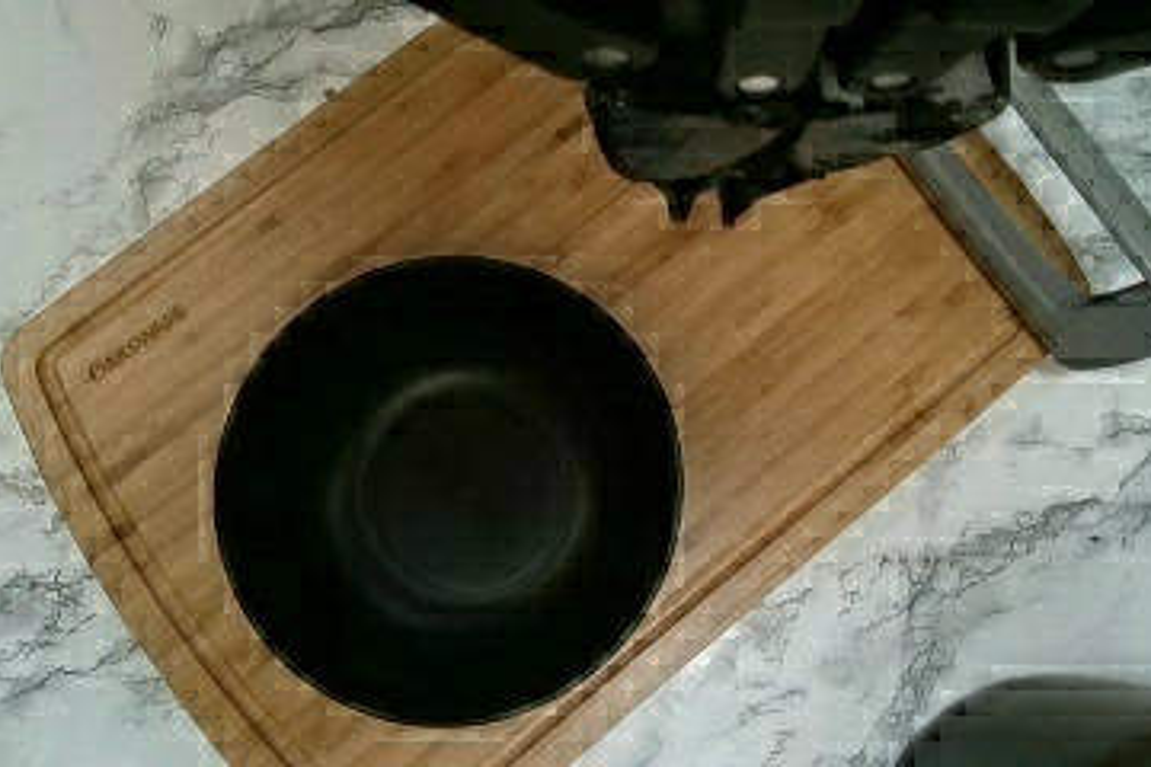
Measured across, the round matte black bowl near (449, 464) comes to 0.167m.
